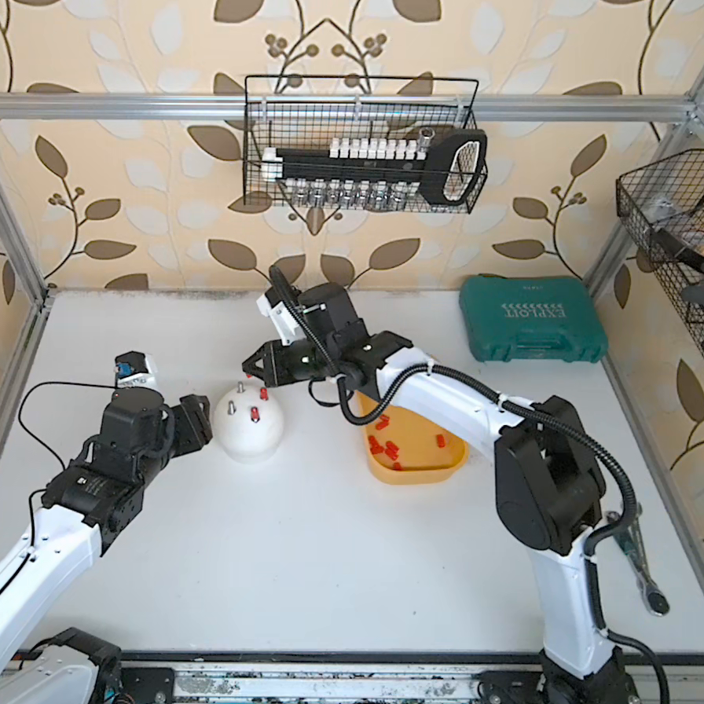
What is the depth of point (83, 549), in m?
0.534
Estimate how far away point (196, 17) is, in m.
0.854
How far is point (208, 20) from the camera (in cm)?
85.5
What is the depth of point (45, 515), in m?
0.545
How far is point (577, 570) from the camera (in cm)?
58.0
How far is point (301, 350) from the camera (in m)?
0.808
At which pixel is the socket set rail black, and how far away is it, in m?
(447, 167), 0.856 m
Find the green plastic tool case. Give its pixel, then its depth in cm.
(508, 318), 112.5 cm
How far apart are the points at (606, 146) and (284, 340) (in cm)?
68.4
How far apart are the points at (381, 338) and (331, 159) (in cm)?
29.1
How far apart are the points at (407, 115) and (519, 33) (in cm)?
19.3
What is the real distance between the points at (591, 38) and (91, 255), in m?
0.956
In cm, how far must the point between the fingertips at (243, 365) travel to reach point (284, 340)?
11.2
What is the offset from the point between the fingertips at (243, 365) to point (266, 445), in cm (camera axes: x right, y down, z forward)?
3.6, 12.8, 1.2
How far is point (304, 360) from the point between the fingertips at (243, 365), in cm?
14.3
